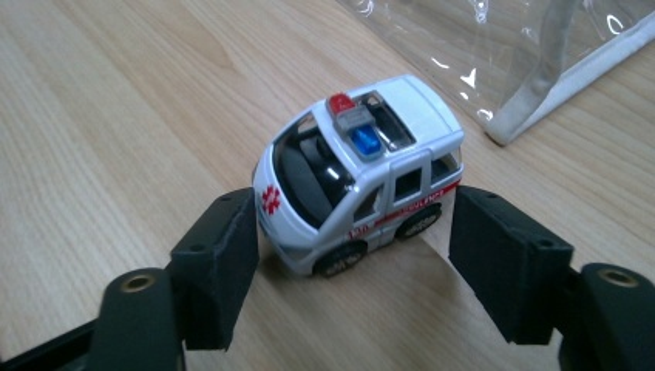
[request] depth check: pixel (246, 88) beyond the small white toy ambulance at (363, 173)?
[reply] yes
[request] the depth at pixel (366, 98)? A rough figure will do.
[reply] 10 cm
[request] Which of pixel (405, 65) and pixel (153, 194) is at the front, depth-wise?
[reply] pixel (153, 194)
[request] How far is it from pixel (153, 194) over to the small white toy ambulance at (363, 173)? A rough figure will do.
[reply] 8 cm
[request] Between pixel (434, 343) and pixel (45, 180), what's closest to the camera?
[reply] pixel (434, 343)
[request] Find the distance between pixel (328, 234) and the camera. A rough figure will do.
[reply] 9 cm
